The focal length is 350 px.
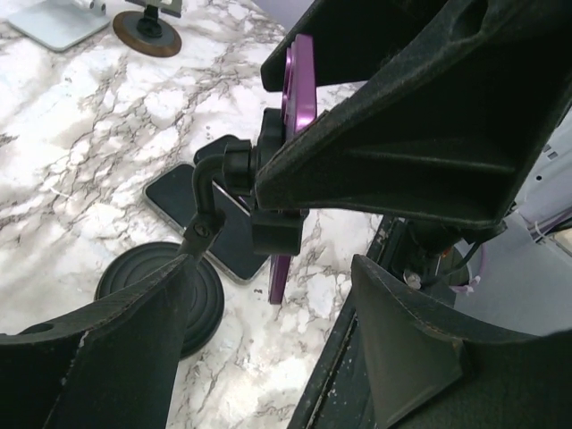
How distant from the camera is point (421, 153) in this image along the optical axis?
10.3 centimetres

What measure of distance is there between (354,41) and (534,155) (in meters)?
0.10

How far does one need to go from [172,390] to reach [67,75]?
0.43m

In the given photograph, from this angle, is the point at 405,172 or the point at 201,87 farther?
the point at 201,87

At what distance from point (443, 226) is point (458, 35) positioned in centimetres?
44.4

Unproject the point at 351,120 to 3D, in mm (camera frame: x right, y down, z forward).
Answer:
(17, -27, 97)

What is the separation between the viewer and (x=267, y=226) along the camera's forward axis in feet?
0.47

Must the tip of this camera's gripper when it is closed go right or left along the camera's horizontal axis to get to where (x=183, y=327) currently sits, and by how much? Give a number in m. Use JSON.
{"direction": "left", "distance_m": 0.033}

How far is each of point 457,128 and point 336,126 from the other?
3.5 cm

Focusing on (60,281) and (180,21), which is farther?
(180,21)

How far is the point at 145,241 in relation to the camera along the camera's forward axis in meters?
0.34

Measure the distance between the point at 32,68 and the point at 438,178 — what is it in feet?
1.51

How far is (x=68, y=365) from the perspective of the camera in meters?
0.06

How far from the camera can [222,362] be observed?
31.9 centimetres

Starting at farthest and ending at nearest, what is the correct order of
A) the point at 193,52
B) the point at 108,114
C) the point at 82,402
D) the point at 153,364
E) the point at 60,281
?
the point at 193,52 → the point at 108,114 → the point at 60,281 → the point at 153,364 → the point at 82,402

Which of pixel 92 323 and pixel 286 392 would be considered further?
pixel 286 392

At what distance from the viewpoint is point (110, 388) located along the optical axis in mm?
78

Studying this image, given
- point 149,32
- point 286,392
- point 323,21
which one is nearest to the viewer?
point 323,21

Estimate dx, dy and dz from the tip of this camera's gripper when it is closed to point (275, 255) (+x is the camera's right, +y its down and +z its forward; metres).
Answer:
(0.001, -0.003, 0.008)

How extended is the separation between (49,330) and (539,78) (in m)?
0.12

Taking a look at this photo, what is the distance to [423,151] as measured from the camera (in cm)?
10.3

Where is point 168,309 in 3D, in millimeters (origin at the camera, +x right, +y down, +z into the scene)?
(-40, 30, 115)

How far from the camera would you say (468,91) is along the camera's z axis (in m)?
0.09

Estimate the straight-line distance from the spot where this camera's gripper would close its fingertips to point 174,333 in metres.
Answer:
0.05

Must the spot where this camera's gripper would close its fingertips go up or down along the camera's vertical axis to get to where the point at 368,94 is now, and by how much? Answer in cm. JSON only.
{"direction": "up", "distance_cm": 5.2}

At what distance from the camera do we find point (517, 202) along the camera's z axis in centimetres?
40.4

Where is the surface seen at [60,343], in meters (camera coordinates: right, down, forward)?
(-0.040, 0.022, 0.061)
